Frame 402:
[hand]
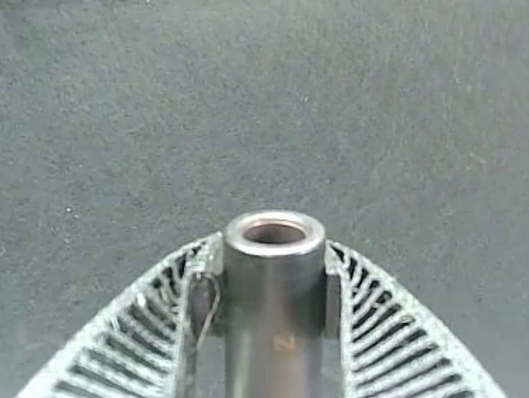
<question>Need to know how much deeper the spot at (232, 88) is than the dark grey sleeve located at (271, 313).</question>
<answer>20.6 centimetres</answer>
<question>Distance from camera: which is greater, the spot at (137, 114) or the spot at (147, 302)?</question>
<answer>the spot at (137, 114)</answer>
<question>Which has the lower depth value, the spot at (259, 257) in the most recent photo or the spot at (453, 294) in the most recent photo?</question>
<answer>the spot at (259, 257) in the most recent photo</answer>
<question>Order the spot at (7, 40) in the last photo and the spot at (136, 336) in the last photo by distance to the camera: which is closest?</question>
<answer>the spot at (136, 336) in the last photo</answer>
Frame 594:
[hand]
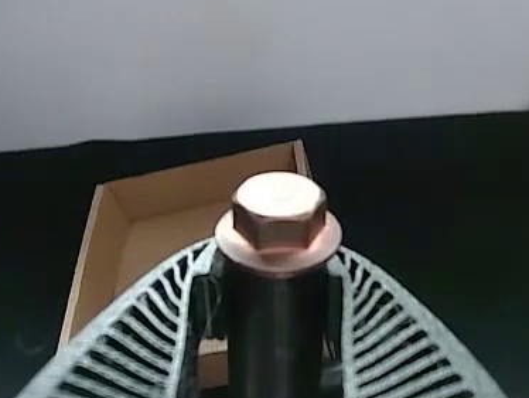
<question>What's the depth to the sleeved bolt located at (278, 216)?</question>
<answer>11.8 centimetres</answer>
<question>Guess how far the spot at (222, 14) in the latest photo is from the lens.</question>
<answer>47.6 centimetres</answer>
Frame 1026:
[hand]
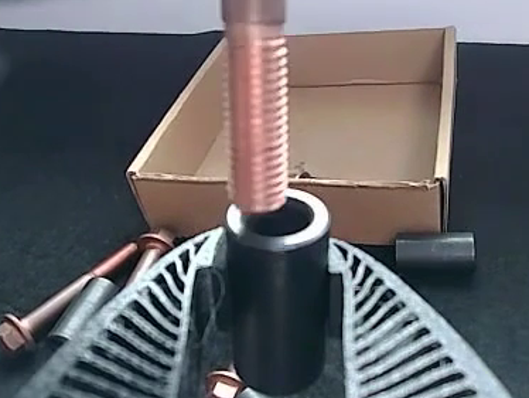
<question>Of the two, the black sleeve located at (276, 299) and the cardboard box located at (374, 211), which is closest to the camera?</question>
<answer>the black sleeve</answer>
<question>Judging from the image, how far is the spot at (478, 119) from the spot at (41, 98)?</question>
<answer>32.7 centimetres</answer>
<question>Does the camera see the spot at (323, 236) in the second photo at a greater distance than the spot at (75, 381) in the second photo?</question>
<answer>yep</answer>
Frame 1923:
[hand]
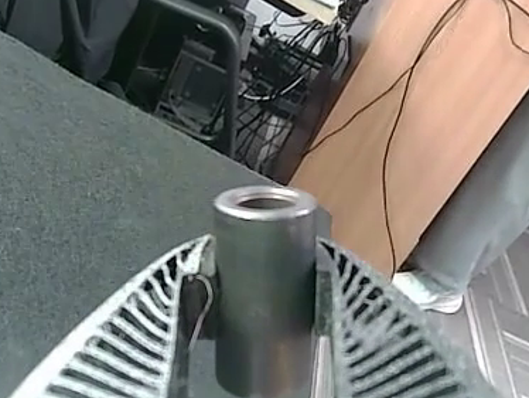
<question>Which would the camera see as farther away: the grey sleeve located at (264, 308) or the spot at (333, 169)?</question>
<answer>the spot at (333, 169)</answer>
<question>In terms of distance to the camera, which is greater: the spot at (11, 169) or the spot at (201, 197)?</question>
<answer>the spot at (201, 197)</answer>
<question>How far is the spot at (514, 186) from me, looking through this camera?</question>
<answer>150.5 centimetres</answer>
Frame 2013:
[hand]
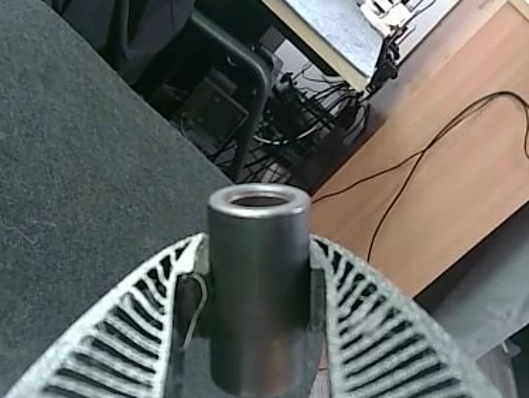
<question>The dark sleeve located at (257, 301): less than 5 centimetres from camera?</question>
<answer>nope</answer>
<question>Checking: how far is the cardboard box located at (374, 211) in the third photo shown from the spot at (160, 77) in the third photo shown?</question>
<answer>26.1 centimetres</answer>
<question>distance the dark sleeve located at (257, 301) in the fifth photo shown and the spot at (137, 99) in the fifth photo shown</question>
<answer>31.4 centimetres</answer>
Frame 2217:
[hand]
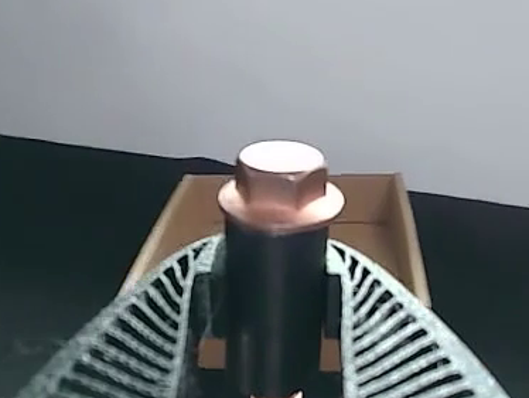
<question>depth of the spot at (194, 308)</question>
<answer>11.7 centimetres</answer>
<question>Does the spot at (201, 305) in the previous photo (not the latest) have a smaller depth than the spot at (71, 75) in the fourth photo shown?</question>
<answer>yep</answer>
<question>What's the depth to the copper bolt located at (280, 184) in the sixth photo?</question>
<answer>11.8 centimetres</answer>
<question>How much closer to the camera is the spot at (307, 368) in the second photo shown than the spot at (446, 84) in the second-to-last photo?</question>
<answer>127.8 centimetres</answer>
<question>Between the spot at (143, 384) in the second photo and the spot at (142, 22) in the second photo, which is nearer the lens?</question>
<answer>the spot at (143, 384) in the second photo</answer>
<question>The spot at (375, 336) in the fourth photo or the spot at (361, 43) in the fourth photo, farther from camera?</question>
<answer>the spot at (361, 43) in the fourth photo</answer>
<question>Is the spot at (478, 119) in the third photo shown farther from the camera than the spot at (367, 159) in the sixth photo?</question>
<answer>nope</answer>
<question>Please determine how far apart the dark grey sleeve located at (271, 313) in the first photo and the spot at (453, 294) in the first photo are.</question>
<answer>24.3 centimetres</answer>
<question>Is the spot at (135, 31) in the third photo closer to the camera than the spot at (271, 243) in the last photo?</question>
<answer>nope</answer>
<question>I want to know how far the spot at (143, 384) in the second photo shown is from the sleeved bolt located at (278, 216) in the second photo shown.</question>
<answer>3.8 centimetres</answer>
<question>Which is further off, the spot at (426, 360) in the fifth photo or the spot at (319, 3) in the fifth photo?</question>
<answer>the spot at (319, 3) in the fifth photo</answer>
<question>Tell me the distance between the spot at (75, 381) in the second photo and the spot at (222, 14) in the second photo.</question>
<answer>41.6 centimetres</answer>
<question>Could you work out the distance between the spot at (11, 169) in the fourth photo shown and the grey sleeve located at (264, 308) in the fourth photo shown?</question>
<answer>23.7 centimetres</answer>
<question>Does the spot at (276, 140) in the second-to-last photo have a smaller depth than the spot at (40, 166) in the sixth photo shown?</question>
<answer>nope</answer>
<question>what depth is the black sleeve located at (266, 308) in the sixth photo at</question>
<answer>12.5 centimetres</answer>
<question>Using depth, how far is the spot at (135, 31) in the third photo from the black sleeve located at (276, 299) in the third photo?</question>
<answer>49.5 centimetres</answer>
